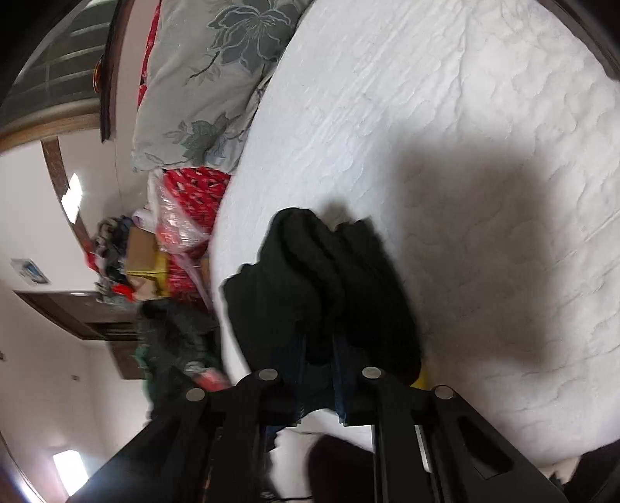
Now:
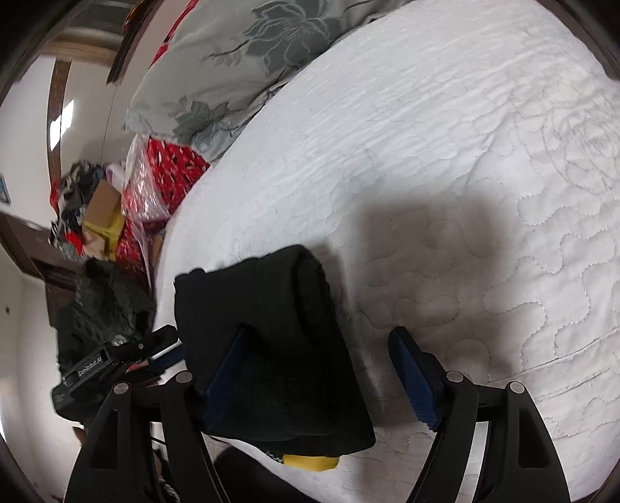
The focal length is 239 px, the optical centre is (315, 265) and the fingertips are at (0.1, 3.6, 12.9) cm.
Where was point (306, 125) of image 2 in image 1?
[303, 99]
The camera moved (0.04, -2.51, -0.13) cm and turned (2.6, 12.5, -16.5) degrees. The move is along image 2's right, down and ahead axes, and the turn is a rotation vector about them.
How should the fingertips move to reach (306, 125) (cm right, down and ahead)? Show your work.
Same point in image 1: (303, 99)
Lens distortion: too large to triangulate
Depth ~ 21.7 cm
Right of the camera ~ -1.0 cm
Down from the camera ~ -14.7 cm
Offset = (right, down, depth) - fingertips = (-1.0, -14.7, 21.7) - (0.1, 3.6, 12.9) = (-1.1, -18.3, 8.8) cm
Between the fingers? no
